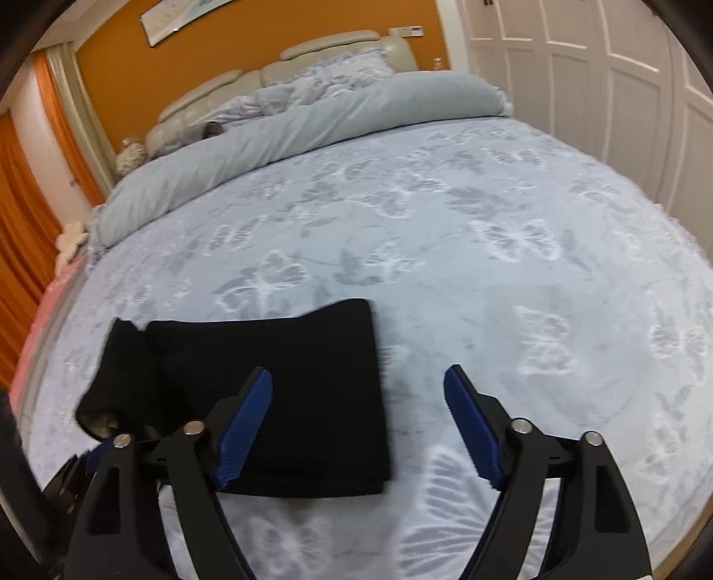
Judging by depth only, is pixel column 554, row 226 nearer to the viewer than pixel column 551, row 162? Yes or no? Yes
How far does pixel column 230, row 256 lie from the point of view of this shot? 436 millimetres
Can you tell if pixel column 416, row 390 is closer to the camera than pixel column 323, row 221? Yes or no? Yes
